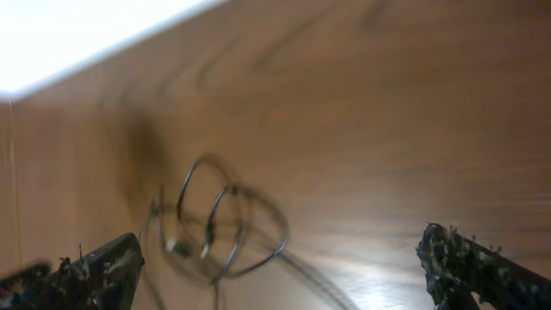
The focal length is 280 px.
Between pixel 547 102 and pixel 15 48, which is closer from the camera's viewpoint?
pixel 547 102

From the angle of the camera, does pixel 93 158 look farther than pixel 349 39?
Yes

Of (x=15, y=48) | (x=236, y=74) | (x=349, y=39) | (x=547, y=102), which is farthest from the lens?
(x=15, y=48)

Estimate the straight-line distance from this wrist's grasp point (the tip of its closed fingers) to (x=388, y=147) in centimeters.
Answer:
21.1

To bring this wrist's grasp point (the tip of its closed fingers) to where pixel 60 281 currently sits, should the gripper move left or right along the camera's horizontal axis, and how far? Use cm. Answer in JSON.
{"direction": "left", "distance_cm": 4.8}

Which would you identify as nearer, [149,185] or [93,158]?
[149,185]

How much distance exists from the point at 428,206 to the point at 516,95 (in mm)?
112

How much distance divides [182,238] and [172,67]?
0.266m

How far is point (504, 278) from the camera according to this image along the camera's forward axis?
65 mm

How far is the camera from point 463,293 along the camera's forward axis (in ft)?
0.252

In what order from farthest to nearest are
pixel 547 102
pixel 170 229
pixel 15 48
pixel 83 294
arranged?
pixel 15 48
pixel 170 229
pixel 547 102
pixel 83 294

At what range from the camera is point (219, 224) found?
0.391 m

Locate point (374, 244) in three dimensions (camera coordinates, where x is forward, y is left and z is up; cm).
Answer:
(28.1, -10.2, -9.1)

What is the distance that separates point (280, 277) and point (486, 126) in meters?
0.268

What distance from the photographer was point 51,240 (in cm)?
71.0

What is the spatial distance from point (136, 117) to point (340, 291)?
42.0 cm

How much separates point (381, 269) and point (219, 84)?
29.6cm

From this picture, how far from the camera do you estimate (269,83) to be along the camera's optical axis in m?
0.338

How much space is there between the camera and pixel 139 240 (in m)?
0.497

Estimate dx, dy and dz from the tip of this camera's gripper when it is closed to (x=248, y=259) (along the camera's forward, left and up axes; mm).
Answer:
(273, 32, -105)

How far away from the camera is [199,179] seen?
0.409 metres

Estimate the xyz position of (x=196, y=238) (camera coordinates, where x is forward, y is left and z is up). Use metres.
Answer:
(0.419, 0.114, -0.127)

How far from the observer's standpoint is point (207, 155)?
15.65 inches

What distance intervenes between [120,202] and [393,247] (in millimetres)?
480

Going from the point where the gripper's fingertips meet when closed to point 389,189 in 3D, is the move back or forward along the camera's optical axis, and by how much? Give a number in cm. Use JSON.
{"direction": "forward", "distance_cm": 17.6}

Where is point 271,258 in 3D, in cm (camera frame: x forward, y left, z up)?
(34.8, 0.2, -13.1)

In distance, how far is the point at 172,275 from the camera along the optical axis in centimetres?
45.3
